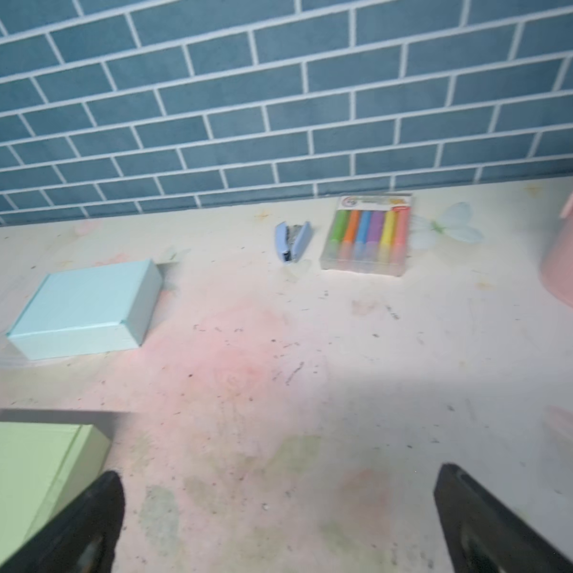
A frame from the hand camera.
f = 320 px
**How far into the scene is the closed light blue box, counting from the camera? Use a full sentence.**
The closed light blue box sits 384 millimetres from the camera.

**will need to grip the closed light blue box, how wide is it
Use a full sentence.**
The breadth of the closed light blue box is about 116 millimetres.

